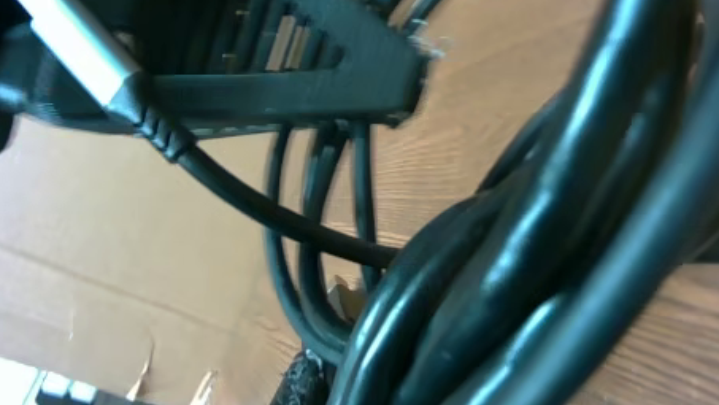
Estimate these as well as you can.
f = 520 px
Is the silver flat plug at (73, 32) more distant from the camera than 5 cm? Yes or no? yes
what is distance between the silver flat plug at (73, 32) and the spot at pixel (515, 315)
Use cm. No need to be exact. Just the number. 10
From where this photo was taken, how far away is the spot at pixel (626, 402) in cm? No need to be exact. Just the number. 26
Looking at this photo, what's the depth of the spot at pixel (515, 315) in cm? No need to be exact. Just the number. 6
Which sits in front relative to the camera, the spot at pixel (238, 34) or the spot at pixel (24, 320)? spot at pixel (238, 34)
